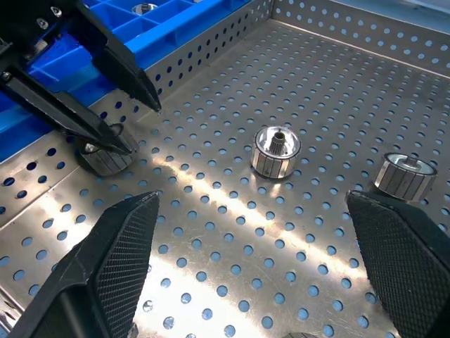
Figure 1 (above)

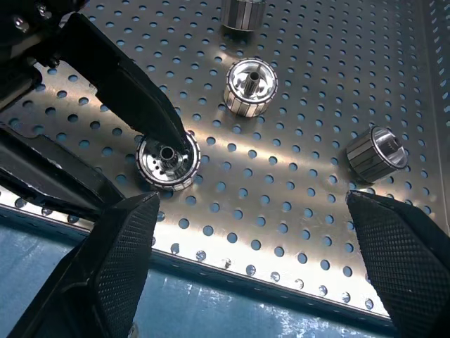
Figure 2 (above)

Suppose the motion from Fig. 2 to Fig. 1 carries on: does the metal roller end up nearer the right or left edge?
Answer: left
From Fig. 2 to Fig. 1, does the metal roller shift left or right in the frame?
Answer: left
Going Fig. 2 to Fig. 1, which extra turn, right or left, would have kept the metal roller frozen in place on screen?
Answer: left
